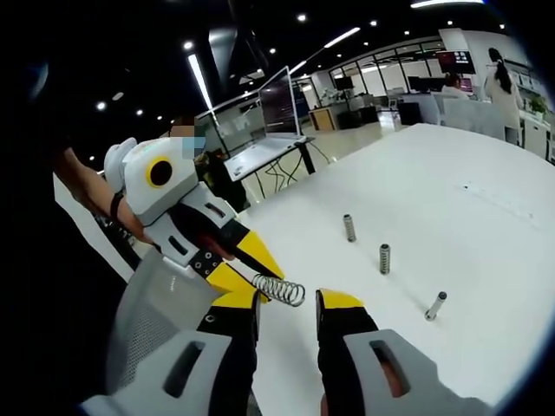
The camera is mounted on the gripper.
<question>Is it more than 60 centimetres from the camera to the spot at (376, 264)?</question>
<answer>no</answer>
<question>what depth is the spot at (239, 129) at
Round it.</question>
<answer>I'd say 541 centimetres.</answer>
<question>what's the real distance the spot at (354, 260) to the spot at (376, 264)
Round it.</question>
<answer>4 centimetres or so.</answer>
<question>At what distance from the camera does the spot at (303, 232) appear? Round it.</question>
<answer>It's roughly 41 centimetres from the lens.</answer>
